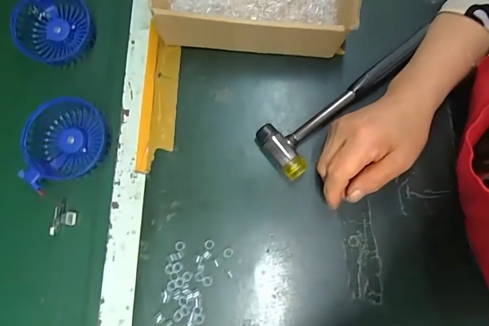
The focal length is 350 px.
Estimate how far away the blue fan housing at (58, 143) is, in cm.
38.8
